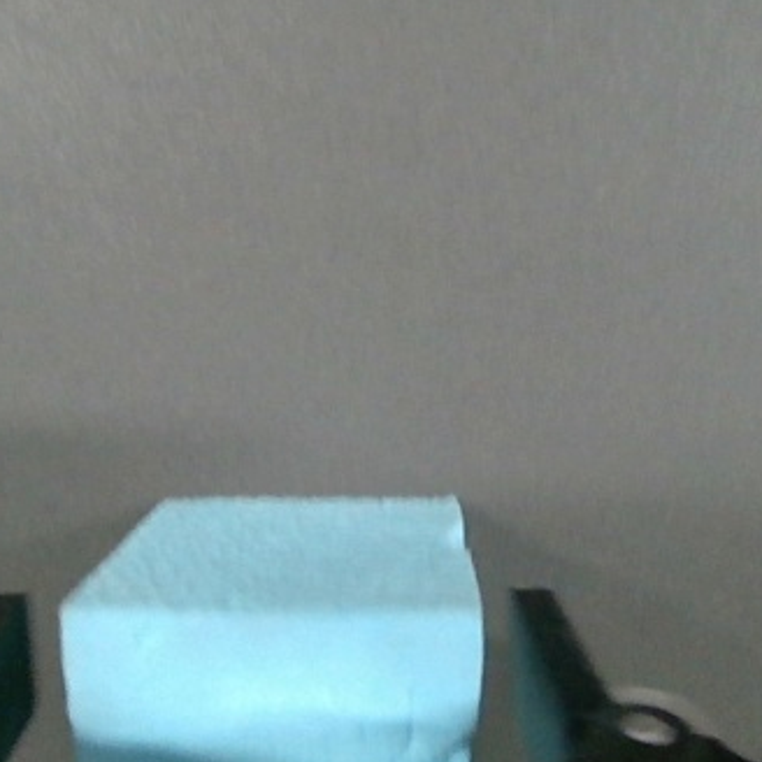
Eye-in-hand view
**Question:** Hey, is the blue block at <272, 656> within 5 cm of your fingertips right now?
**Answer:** yes

